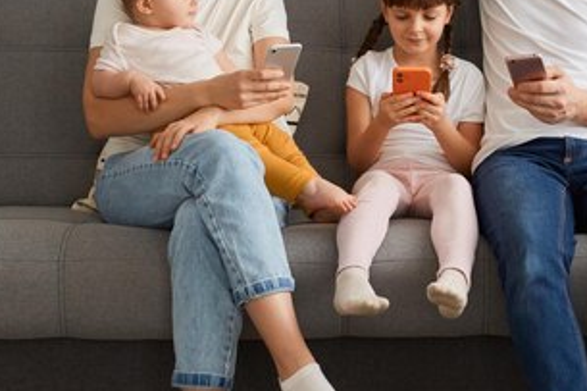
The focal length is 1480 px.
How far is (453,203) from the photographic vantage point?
8.61 feet

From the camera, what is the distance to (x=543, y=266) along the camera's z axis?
8.01 ft

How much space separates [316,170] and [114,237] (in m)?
0.57

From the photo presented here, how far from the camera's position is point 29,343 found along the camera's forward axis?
268 centimetres

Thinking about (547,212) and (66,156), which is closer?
(547,212)

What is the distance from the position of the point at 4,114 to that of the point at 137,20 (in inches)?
18.0

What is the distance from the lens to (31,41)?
311 centimetres

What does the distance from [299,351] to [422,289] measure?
249 mm

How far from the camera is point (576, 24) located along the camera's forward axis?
2.81 meters

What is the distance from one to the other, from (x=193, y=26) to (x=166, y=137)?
264 millimetres

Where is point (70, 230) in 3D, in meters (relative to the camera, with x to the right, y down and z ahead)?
(-0.40, 0.06, 2.68)

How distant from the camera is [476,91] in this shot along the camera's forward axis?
2.90 metres

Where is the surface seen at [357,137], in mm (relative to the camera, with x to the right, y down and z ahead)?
(124, -112, 2872)

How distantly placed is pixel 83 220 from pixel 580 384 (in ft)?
3.31

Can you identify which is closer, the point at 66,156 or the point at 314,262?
the point at 314,262

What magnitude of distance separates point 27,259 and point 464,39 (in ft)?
3.41

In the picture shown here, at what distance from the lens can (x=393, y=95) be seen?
8.85 feet

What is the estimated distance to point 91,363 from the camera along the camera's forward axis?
2681 mm

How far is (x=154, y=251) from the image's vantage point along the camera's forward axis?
2.59 meters

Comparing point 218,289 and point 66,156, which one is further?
point 66,156

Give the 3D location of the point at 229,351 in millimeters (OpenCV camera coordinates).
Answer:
(-106, 260, 2483)
